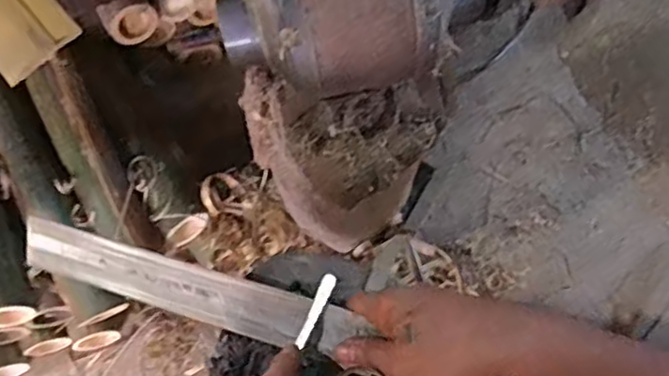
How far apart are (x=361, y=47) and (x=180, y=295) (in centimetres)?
25.7

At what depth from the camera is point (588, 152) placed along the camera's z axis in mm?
1046

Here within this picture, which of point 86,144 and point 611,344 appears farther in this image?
point 86,144

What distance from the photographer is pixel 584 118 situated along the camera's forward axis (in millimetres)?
1062

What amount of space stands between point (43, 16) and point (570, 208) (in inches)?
31.29

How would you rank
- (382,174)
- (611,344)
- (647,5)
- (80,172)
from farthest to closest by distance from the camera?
(647,5), (80,172), (382,174), (611,344)

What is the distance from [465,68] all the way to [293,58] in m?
0.623

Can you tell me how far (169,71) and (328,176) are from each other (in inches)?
17.99

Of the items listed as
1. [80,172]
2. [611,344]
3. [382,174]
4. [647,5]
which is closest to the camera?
[611,344]

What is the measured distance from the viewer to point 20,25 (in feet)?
1.677

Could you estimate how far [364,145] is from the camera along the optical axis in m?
0.698

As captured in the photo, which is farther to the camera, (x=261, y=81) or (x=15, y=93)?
(x=15, y=93)

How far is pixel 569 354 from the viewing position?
0.337 metres

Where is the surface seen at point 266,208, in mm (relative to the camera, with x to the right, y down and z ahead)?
(-98, 33, 948)

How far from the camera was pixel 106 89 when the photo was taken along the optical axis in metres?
1.043

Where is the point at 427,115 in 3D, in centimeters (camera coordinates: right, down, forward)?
(10.0, -7.4, 70.7)

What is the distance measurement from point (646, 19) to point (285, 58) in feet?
2.424

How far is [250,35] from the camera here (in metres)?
0.596

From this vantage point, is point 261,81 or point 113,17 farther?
point 113,17

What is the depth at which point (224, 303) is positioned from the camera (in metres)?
0.461

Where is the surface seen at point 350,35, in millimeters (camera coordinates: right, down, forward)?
(15, -123, 564)

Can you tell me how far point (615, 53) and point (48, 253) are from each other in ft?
2.948

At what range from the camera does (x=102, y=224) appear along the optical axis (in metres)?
0.874
